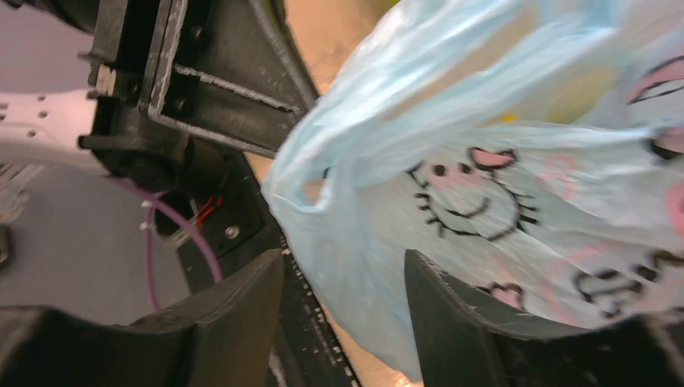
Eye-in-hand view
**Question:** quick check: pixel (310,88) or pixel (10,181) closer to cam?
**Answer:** The closer one is pixel (310,88).

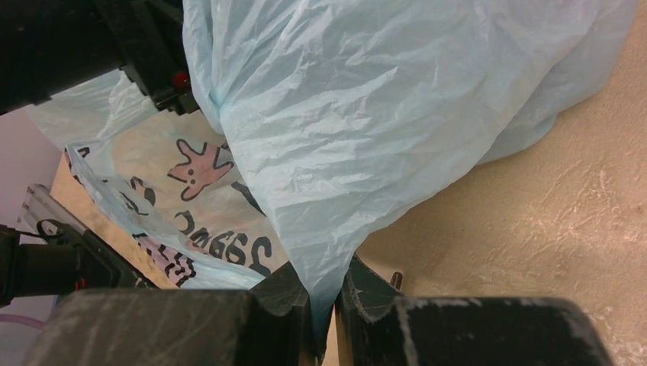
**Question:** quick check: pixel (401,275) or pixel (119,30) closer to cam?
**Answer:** The closer one is pixel (119,30).

